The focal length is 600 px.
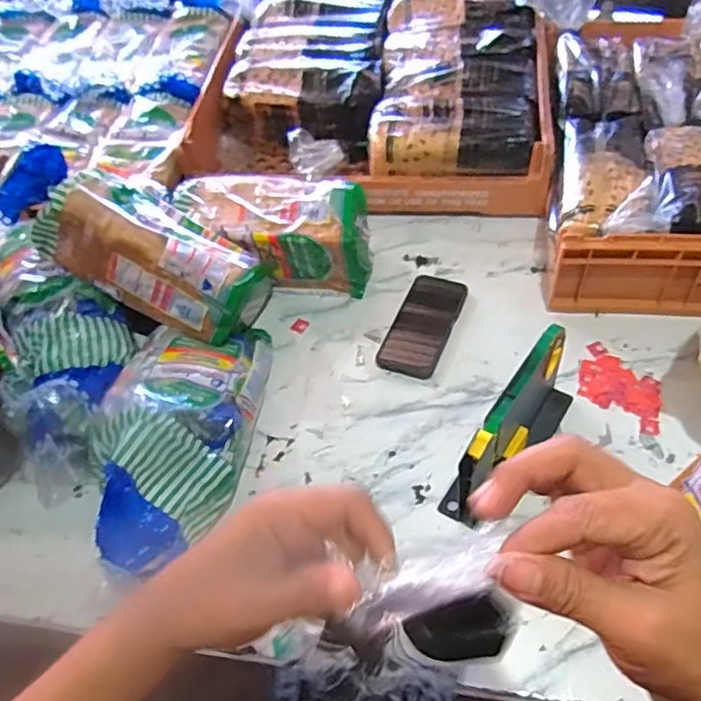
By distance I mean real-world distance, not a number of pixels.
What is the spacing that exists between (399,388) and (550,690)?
0.39 meters

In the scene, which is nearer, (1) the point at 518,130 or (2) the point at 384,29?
(1) the point at 518,130

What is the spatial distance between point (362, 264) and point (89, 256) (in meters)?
0.35

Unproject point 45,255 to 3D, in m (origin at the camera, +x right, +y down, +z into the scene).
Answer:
(-0.392, -0.118, 0.853)

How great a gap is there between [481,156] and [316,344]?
14.59 inches

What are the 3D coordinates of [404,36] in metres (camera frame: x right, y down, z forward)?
(0.101, -0.543, 1.124)

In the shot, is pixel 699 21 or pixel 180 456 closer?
pixel 180 456

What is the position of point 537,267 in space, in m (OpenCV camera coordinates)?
(0.277, -0.121, 0.884)

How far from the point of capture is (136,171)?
94.3 cm

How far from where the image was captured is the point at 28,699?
28.8 cm

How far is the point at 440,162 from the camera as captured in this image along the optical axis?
0.92 m

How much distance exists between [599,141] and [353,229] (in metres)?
0.35

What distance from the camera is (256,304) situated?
2.911 ft

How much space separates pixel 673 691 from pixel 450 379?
1.901ft

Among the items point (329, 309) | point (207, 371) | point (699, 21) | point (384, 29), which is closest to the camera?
point (207, 371)

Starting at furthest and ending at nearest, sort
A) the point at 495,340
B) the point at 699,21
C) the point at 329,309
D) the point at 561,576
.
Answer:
the point at 699,21
the point at 329,309
the point at 495,340
the point at 561,576

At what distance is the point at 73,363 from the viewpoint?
0.74 m

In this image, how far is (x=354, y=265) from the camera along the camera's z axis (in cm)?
83.6

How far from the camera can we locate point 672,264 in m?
0.73

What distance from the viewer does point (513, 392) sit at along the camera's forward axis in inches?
23.01

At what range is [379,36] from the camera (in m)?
1.13

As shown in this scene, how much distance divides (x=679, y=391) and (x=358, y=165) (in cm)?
60.5

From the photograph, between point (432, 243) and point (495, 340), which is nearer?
point (495, 340)
